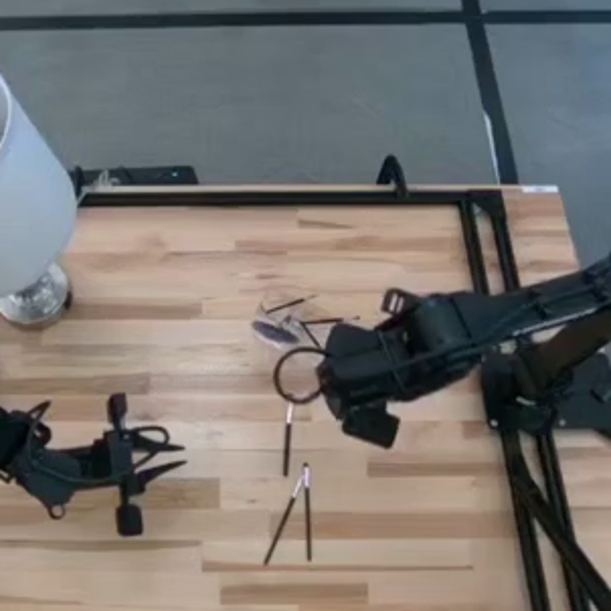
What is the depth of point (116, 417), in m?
0.855
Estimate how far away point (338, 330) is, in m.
0.738
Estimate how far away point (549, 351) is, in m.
0.852
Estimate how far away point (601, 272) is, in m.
0.618
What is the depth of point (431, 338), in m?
0.587
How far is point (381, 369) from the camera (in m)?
0.627
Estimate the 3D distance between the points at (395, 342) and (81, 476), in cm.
43.9
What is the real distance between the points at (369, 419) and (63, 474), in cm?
35.9
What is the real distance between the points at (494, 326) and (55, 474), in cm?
50.2
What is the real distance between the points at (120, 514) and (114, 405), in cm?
13.9
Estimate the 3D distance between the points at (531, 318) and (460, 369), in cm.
8.9
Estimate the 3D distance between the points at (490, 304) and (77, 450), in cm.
53.7
